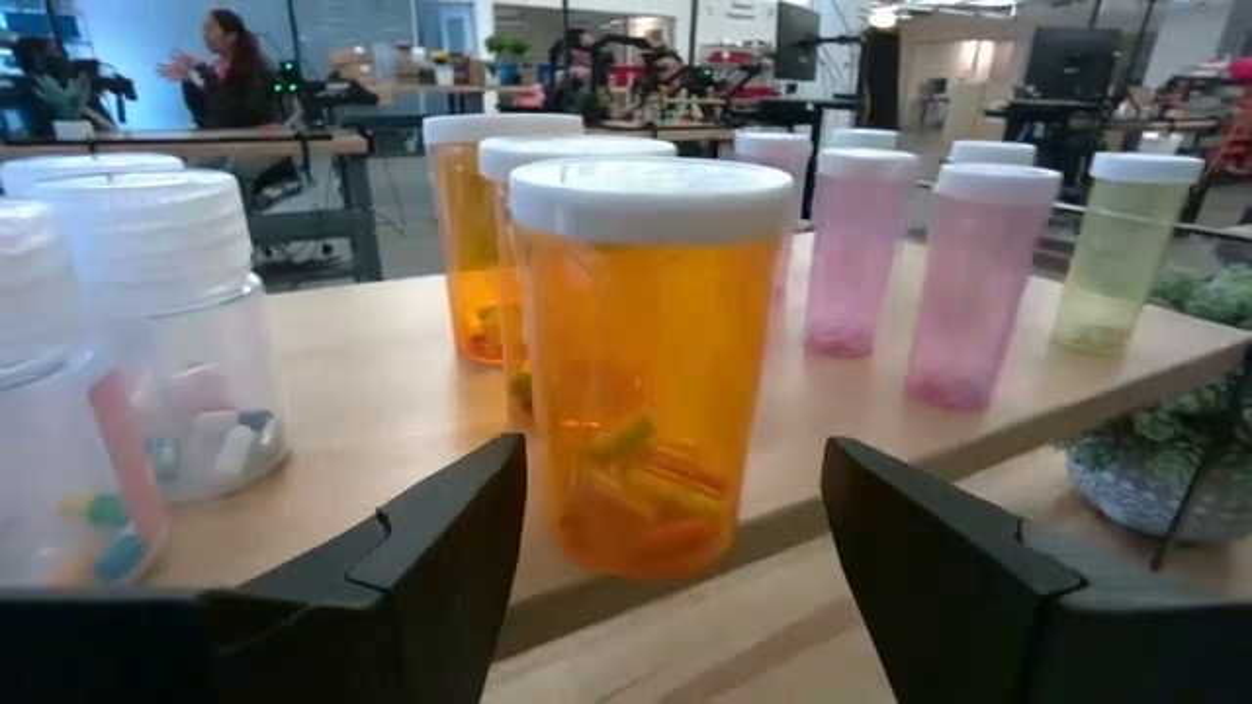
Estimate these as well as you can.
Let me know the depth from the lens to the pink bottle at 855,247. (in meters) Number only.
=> 0.191
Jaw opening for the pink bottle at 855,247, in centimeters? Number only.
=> 2.3
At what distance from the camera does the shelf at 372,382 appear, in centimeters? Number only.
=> 18.2
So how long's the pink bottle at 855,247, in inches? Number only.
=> 2.6
